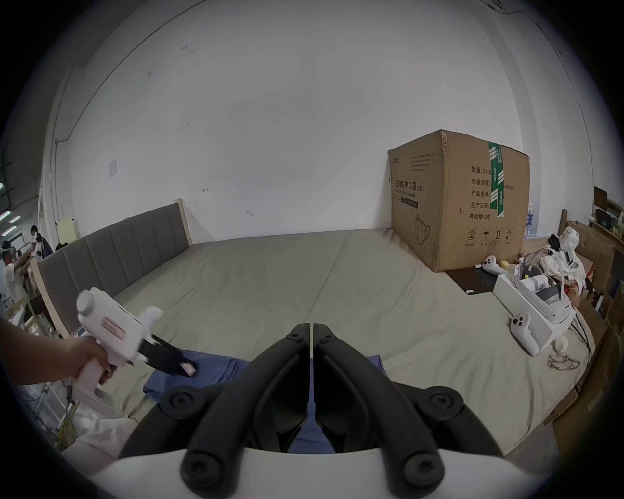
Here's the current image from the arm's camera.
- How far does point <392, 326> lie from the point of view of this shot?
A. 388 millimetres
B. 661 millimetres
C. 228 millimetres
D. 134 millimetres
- A
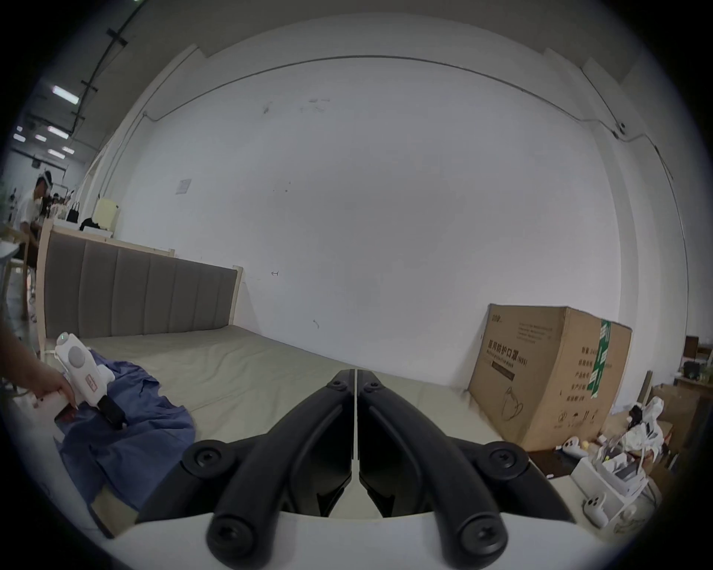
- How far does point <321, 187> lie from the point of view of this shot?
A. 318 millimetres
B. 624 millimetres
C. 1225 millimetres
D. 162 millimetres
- C
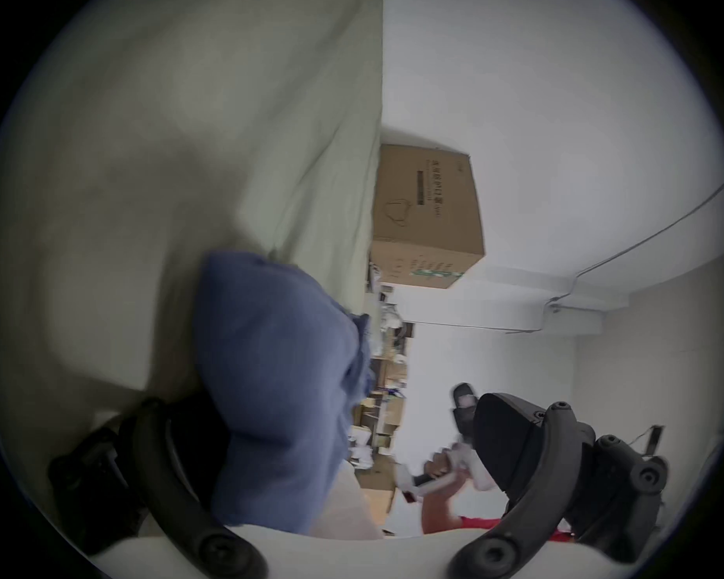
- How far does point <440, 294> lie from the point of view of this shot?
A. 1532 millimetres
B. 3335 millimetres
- B
